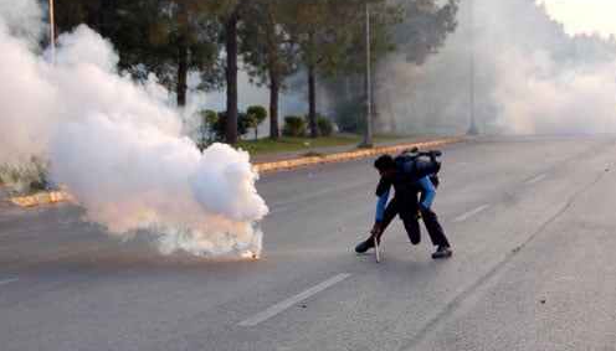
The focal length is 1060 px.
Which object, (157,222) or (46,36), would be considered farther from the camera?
(46,36)

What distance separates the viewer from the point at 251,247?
1167 cm

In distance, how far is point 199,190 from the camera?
1099 centimetres

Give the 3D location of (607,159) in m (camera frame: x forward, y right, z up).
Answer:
(30.94, 8.75, 0.47)

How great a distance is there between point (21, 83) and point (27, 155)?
885 millimetres

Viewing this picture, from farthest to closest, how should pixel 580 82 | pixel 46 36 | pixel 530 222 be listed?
pixel 580 82, pixel 46 36, pixel 530 222

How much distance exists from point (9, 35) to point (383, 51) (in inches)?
1440

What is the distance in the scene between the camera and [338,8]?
42.0m

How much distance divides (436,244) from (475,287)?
191 cm

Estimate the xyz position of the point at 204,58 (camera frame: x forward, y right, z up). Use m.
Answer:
(39.69, -3.90, 4.39)

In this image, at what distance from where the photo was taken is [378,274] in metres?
9.93

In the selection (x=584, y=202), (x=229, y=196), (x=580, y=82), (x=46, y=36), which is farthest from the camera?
(x=580, y=82)

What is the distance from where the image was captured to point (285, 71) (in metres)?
43.7

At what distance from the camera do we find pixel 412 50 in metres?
63.1

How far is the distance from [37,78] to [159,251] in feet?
8.87

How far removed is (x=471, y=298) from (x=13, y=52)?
7092 mm

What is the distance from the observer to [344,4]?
41.9 metres

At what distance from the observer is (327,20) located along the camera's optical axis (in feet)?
141

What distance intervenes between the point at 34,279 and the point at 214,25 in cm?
3082

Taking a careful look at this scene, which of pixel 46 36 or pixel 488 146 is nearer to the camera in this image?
pixel 46 36

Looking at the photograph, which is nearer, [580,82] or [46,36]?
[46,36]

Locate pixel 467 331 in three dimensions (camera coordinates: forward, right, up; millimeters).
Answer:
(7315, 1102, -1081)

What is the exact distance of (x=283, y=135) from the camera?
1930 inches
